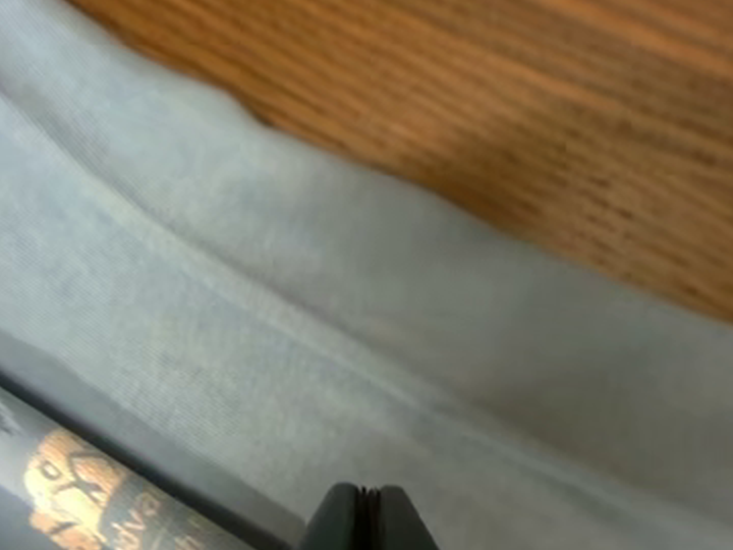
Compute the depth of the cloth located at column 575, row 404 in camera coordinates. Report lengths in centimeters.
About 13.7cm
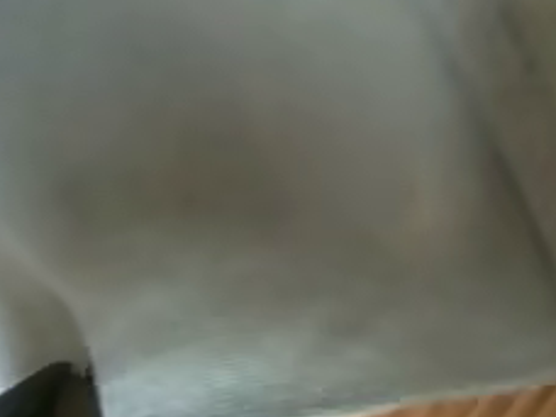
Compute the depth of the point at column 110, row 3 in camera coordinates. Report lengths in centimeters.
About 7.7cm
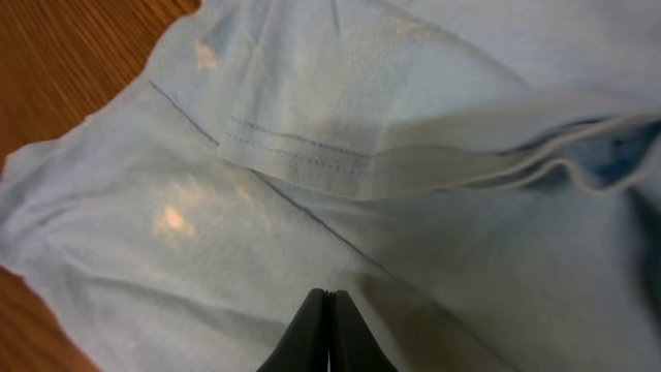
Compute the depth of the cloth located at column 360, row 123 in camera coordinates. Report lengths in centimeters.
About 12.3cm
